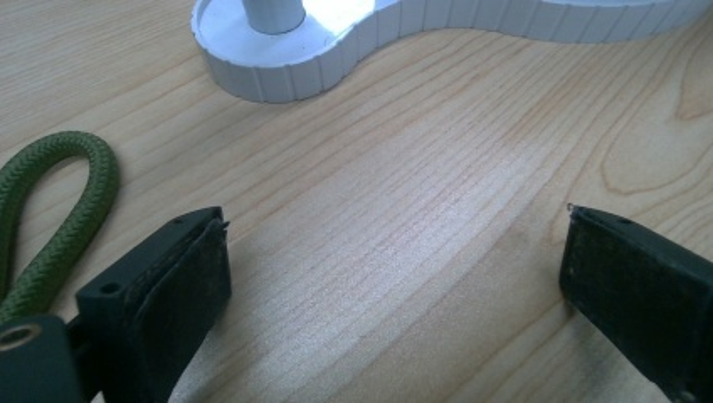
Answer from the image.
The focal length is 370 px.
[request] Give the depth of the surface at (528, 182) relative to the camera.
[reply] about 109 mm
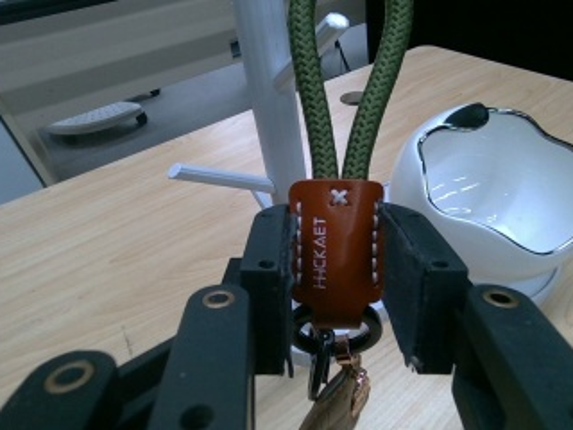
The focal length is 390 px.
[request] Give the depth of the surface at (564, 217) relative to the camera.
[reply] about 254 mm
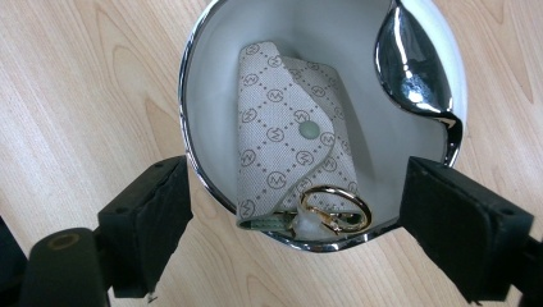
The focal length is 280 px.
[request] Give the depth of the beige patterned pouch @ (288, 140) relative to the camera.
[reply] about 133 mm
